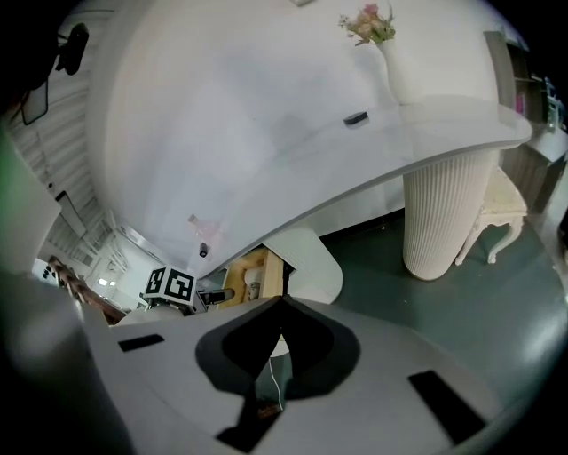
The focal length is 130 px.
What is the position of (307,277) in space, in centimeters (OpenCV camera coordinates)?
(10.0, 20.4, 54.5)

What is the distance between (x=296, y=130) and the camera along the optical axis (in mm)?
531

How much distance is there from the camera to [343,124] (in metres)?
0.379

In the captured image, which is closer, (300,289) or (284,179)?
(284,179)

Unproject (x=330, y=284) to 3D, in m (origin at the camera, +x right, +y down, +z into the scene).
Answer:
(0.252, 0.299, 0.674)

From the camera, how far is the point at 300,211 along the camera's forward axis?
0.210m

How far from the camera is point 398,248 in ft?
2.208

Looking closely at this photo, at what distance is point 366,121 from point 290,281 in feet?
1.979

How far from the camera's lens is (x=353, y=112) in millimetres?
429

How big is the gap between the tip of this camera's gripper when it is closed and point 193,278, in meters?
0.221

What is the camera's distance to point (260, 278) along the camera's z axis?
41.5 cm

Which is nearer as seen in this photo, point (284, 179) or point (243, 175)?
point (284, 179)

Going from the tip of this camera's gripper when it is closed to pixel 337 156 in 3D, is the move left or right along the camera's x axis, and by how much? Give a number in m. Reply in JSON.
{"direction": "right", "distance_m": 0.120}

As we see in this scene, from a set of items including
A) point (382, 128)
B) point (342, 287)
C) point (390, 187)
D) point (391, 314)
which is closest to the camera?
point (382, 128)

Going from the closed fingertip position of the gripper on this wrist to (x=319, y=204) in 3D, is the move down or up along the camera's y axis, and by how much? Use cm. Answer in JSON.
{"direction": "up", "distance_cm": 8.9}

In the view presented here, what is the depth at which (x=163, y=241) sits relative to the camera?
155.7 cm

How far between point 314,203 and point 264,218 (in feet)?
0.370

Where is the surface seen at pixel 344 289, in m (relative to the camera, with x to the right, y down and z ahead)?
(0.382, 0.375, 0.760)

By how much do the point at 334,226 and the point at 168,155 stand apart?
1254mm

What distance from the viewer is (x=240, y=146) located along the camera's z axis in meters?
0.611

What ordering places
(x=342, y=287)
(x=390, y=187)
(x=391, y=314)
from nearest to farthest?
(x=391, y=314)
(x=390, y=187)
(x=342, y=287)

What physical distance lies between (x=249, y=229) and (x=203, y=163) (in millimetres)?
707

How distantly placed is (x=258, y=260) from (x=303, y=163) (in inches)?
14.44

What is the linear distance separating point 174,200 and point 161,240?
1.099m

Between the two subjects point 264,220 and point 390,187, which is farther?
point 390,187

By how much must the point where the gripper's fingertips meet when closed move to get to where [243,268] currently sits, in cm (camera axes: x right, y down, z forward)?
(-16.6, 11.6, 44.5)

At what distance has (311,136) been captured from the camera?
51.4 cm
